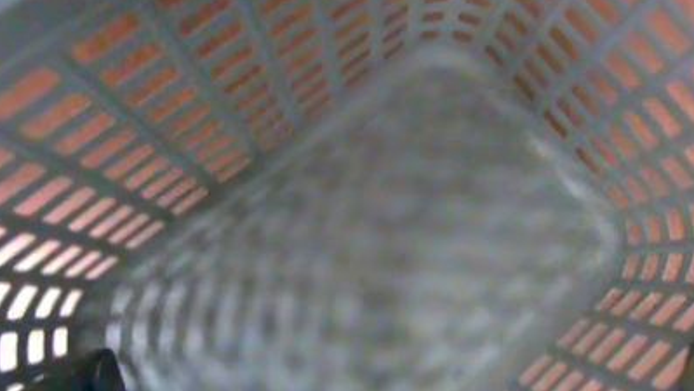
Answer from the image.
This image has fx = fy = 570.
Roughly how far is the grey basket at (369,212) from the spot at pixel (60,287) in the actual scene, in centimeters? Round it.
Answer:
21 centimeters.
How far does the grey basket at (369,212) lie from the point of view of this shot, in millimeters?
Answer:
415 millimeters.
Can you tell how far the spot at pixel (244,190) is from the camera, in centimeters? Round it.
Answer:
42 centimeters.
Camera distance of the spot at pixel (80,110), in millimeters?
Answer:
258 millimeters.
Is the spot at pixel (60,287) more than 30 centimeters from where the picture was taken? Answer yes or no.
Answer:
Yes.
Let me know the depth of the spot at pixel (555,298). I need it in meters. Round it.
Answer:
0.40 meters.
